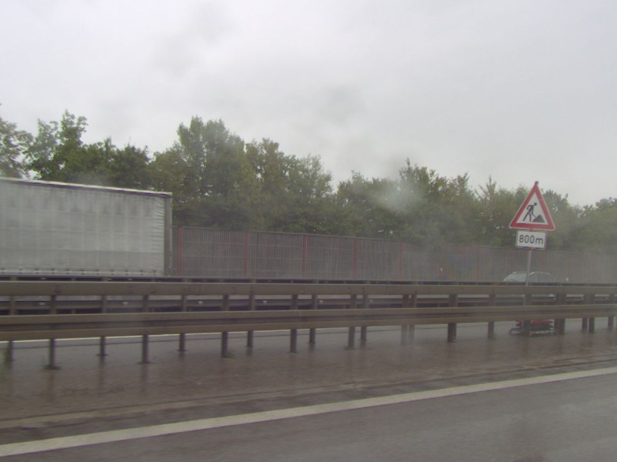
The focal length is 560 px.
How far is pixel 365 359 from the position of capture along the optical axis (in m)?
8.99

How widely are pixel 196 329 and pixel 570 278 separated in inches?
359

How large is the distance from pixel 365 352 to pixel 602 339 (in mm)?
6294

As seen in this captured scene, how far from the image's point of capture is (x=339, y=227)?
3731 cm

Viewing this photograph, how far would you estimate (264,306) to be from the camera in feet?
33.9

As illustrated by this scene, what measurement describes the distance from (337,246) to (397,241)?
517cm

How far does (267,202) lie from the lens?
3345 centimetres

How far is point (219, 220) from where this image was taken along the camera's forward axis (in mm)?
31683

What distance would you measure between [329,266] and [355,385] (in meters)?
27.4

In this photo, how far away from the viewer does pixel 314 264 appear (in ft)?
112

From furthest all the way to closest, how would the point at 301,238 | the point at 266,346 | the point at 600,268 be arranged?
the point at 301,238
the point at 600,268
the point at 266,346

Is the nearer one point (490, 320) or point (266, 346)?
point (266, 346)

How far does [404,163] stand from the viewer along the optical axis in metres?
43.6

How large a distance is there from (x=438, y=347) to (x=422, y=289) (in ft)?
4.12

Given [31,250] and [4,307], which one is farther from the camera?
[31,250]

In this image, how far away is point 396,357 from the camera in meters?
9.26

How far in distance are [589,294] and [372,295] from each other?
4949 millimetres

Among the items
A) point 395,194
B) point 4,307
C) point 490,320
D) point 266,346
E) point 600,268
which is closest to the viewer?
point 4,307

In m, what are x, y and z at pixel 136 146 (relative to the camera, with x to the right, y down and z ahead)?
(-9.02, -4.26, 28.88)

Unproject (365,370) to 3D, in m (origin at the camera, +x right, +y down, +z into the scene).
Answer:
(0.84, 1.99, 8.18)

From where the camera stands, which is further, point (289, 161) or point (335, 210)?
point (289, 161)

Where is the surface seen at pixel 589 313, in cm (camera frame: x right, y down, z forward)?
(627, 181, 1298)

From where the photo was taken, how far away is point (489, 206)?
552 inches
